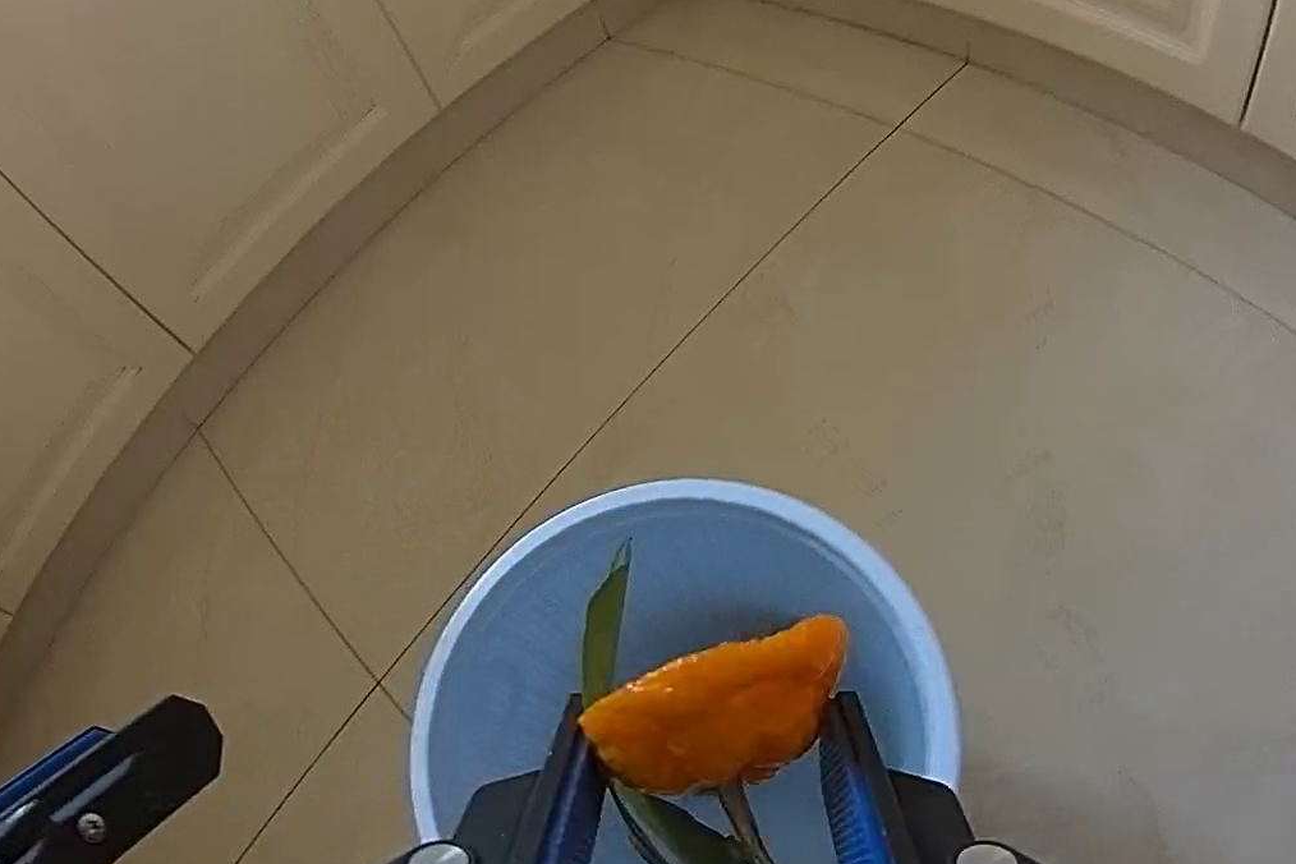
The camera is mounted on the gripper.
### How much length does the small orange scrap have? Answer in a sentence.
It comes to about 1.3in.

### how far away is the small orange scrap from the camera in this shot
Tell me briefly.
Roughly 3.9in from the viewpoint.

